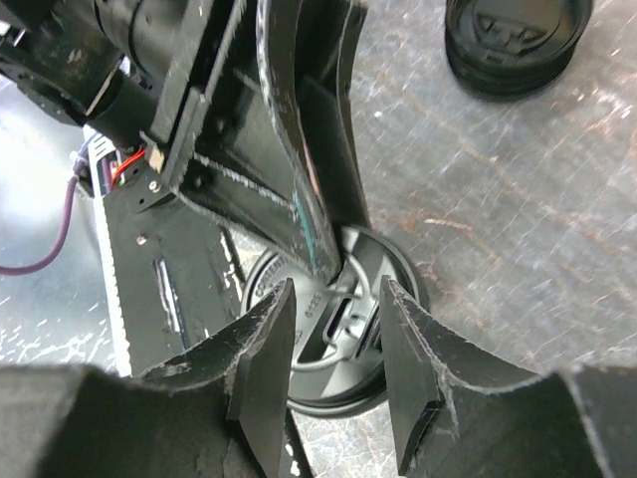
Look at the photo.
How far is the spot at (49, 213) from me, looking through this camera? The camera is separated from the spot at (49, 213) by 48.9 centimetres.
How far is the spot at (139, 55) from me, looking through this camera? The camera is separated from the spot at (139, 55) by 19.9 centimetres.
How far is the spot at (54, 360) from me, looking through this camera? The camera is separated from the spot at (54, 360) by 40.3 centimetres.
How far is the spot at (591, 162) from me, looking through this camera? The camera is separated from the spot at (591, 162) by 27.8 centimetres.
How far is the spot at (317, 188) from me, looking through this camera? The camera is separated from the spot at (317, 188) by 18.3 centimetres.
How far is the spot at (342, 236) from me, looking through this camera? The camera is separated from the spot at (342, 236) by 19.9 centimetres.
